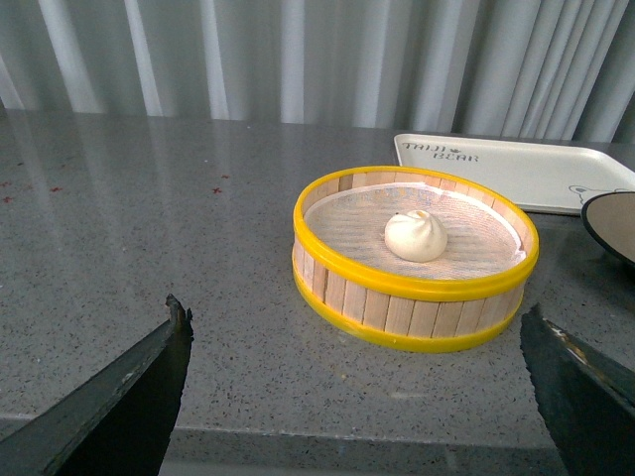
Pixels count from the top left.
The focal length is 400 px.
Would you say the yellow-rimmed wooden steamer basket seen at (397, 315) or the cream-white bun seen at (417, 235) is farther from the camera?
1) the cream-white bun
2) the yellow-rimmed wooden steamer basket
1) the cream-white bun
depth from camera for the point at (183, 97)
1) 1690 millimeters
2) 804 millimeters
2) 804 millimeters
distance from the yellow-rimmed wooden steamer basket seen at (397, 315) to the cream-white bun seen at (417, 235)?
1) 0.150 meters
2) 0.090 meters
2) 0.090 meters
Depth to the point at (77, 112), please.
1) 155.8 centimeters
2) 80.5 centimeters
2) 80.5 centimeters
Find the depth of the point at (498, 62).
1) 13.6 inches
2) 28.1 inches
2) 28.1 inches
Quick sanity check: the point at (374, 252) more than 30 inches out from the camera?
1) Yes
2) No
2) No
